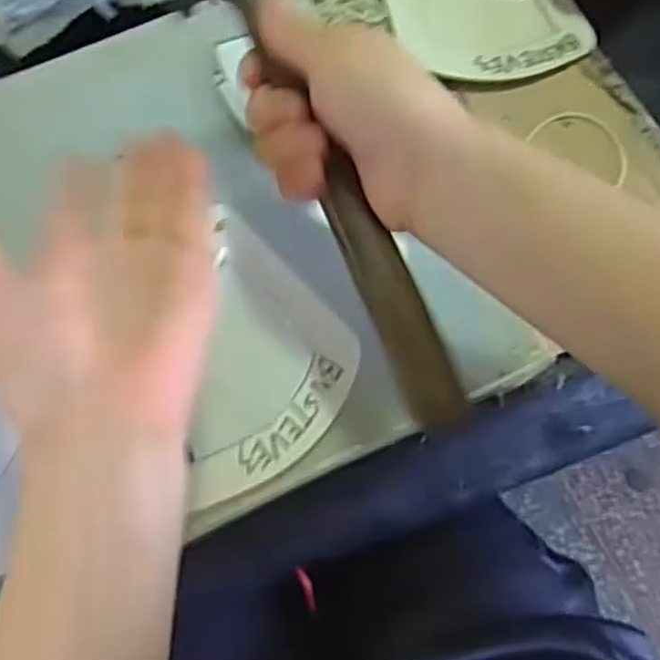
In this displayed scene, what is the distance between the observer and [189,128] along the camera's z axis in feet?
1.477

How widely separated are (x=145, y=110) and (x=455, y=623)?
1.307 ft

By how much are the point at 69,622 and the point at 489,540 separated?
351 mm

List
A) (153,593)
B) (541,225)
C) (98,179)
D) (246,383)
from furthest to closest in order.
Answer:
(246,383) → (98,179) → (541,225) → (153,593)

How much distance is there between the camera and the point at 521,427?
40.4 cm

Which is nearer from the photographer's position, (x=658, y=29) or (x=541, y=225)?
(x=541, y=225)

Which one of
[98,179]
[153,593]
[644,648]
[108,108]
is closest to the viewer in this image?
[153,593]

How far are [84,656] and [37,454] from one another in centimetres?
6.8

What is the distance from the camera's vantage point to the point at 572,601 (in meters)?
0.506

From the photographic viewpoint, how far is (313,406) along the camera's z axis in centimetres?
35.1

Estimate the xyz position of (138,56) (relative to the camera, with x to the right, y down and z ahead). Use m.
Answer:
(-0.120, -0.170, 0.439)

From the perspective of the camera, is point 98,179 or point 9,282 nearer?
point 9,282

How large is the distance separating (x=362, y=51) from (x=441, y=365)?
126mm

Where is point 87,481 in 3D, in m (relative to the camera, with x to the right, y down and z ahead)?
(-0.078, 0.048, 0.225)

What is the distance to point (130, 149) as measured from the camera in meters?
0.323

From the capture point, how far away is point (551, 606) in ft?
1.647

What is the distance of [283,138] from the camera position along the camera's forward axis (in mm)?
309

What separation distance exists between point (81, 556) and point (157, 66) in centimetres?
32.3

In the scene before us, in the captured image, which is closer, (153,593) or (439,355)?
(153,593)

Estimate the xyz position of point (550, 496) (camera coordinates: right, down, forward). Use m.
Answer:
(0.318, 0.244, 1.122)

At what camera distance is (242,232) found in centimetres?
38.1

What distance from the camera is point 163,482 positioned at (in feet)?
0.784

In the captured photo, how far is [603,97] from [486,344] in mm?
194
